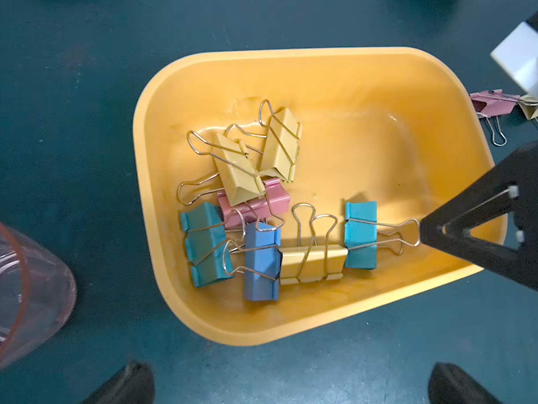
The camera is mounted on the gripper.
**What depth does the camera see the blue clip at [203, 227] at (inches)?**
Approximately 7.9 inches.

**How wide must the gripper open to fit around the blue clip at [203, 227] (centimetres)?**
The blue clip at [203, 227]: about 3.1 centimetres.

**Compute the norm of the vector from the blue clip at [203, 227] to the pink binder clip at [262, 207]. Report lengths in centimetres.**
I'd say 4.3 centimetres.

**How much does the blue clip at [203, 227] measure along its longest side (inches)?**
Somewhere around 2.0 inches.

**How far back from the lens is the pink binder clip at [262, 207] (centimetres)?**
Around 21.5 centimetres.

